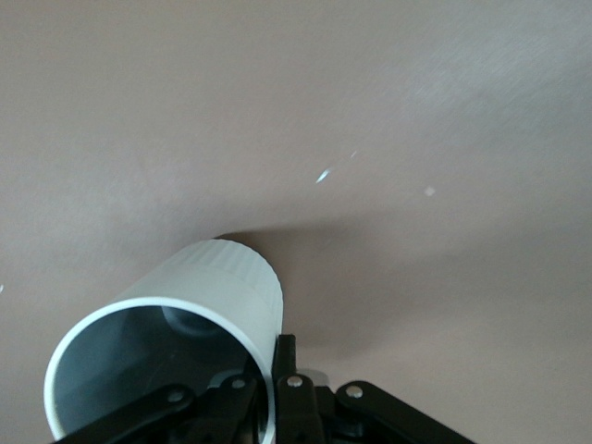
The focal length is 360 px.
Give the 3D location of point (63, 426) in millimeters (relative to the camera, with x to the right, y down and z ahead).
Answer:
(-87, 76, 132)

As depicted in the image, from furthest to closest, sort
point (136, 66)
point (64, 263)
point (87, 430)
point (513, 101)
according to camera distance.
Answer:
point (64, 263)
point (136, 66)
point (513, 101)
point (87, 430)

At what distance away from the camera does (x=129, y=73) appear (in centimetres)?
20.4

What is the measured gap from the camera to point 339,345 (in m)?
0.220

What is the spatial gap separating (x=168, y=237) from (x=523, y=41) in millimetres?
219

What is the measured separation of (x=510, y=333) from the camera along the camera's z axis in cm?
20.3

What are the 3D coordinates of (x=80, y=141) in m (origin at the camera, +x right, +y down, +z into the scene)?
(-0.133, -0.050, 0.215)

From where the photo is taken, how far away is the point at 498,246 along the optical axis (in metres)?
0.196

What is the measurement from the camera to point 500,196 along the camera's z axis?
0.191 m

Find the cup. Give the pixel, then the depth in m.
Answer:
(199,296), 0.132 m

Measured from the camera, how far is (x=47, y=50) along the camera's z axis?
0.207 metres

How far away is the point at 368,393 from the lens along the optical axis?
10.8 centimetres

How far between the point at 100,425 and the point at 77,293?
0.554 feet

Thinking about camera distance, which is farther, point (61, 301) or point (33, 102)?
point (61, 301)

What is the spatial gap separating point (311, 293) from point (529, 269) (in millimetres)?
122

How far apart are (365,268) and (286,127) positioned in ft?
0.306

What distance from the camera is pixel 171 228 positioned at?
0.219 metres

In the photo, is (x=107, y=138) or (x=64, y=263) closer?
(x=107, y=138)
